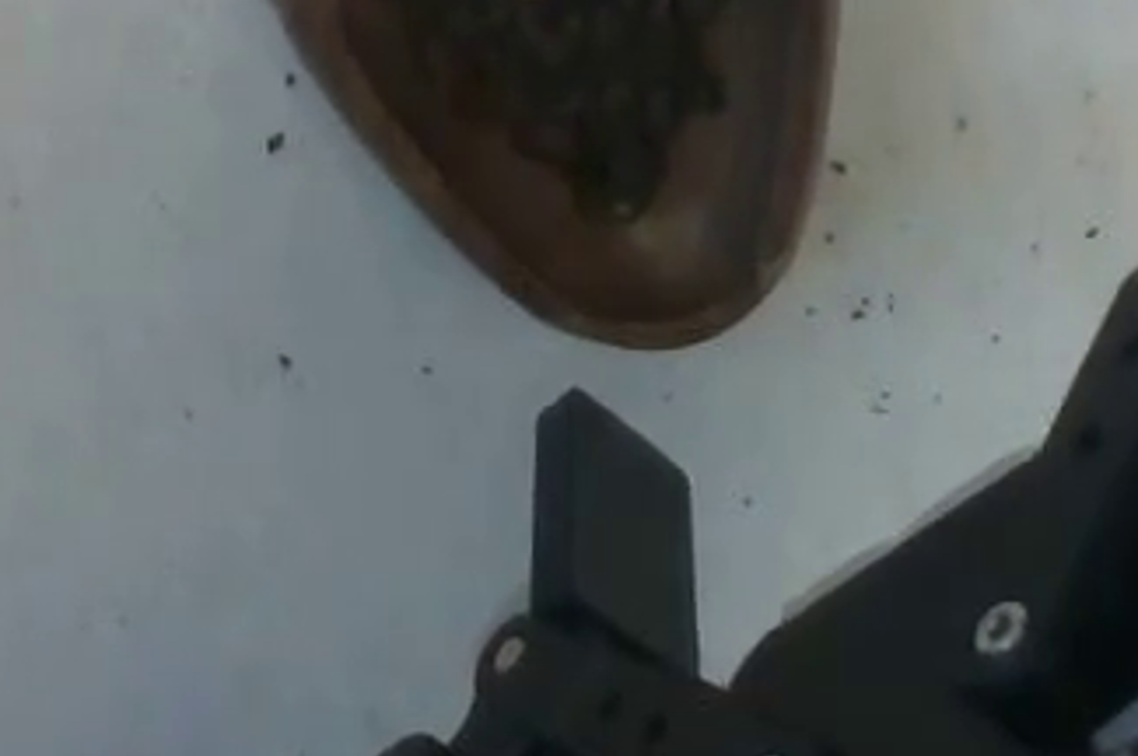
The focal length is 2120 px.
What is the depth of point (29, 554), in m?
0.373
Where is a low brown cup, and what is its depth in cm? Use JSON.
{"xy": [663, 278], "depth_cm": 32.6}
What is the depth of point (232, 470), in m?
0.363
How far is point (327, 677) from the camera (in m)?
0.396
